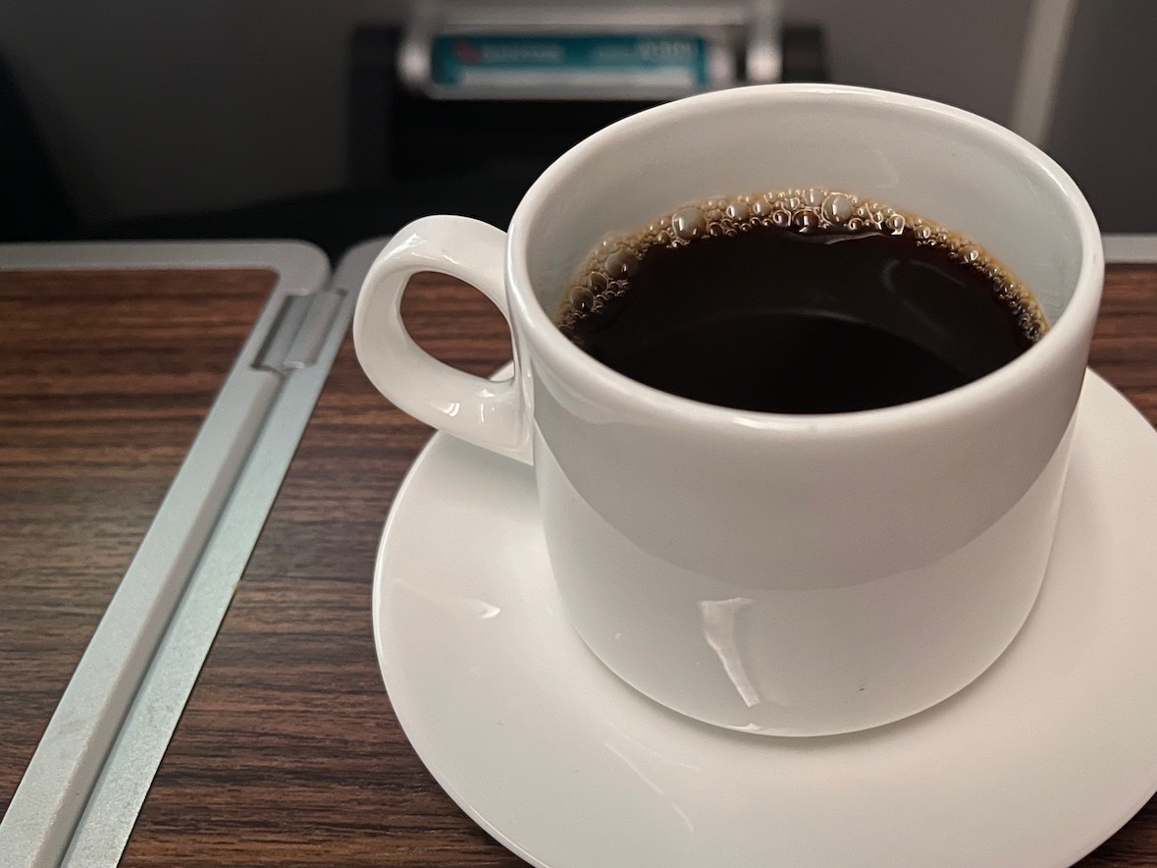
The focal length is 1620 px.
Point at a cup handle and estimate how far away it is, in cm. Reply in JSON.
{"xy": [421, 369], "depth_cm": 25.0}
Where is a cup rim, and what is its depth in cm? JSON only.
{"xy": [798, 423], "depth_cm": 19.2}
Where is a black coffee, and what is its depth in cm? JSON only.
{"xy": [797, 304], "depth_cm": 26.8}
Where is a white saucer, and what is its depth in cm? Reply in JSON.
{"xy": [804, 797], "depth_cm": 22.1}
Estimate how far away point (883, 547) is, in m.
0.202
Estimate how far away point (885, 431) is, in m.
0.192
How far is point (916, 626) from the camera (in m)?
0.213
